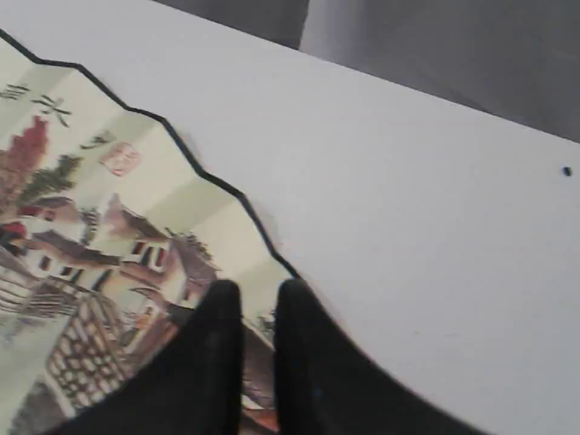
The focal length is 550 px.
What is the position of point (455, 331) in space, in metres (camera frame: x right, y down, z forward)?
(0.072, 0.050, 0.248)

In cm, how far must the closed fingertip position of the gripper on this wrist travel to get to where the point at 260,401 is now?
10.3

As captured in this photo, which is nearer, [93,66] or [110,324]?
[110,324]

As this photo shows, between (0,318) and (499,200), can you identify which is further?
(499,200)

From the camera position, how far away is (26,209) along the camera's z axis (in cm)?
23.6

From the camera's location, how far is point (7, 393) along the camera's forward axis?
0.200 meters

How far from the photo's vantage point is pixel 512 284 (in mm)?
262

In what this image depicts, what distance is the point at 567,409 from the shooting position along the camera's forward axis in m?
0.239

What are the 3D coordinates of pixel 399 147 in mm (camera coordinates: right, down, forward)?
(58, -37, 291)

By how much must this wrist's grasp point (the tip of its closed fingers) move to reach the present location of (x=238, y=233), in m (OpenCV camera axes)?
(-0.017, -0.016, 0.125)

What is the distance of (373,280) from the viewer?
0.254 metres

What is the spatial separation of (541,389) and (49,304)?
0.678ft

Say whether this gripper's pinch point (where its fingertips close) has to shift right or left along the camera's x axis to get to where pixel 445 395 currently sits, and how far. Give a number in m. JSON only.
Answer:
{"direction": "right", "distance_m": 0.071}

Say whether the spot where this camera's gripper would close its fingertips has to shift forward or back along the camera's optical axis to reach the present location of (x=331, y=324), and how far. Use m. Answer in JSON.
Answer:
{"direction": "back", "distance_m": 0.026}

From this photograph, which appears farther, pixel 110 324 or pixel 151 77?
pixel 151 77

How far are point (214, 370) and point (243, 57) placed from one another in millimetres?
240

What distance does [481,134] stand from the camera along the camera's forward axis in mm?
302

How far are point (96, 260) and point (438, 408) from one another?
0.190 meters

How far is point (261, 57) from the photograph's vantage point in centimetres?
30.8

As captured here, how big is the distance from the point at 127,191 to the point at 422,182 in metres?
0.147

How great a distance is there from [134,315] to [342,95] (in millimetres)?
164

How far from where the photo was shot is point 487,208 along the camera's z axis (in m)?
0.280

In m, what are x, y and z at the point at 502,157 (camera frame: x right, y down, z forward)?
(0.112, -0.032, 0.296)

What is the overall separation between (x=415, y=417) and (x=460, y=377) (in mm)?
187

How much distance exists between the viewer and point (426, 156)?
291 millimetres
